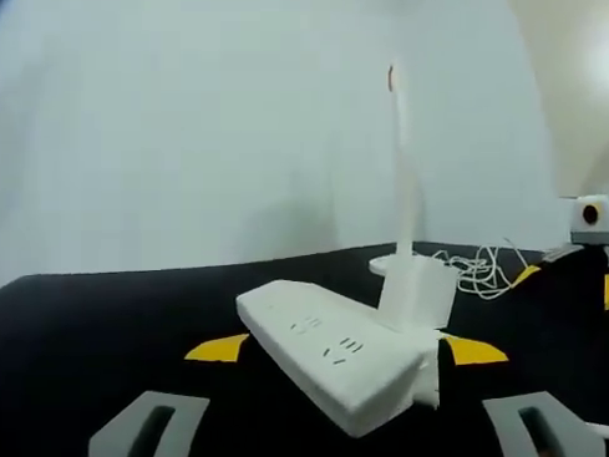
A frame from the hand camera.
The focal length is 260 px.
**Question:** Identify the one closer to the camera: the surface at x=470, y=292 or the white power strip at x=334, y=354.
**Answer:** the white power strip at x=334, y=354

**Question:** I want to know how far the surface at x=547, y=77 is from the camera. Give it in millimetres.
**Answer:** 401 millimetres

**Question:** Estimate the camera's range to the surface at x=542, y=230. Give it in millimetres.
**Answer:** 496 millimetres

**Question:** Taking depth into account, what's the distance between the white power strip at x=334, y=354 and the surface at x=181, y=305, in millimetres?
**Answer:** 254 millimetres

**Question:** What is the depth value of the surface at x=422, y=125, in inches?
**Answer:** 32.2 inches

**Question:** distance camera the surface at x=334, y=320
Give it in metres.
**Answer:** 0.193 metres

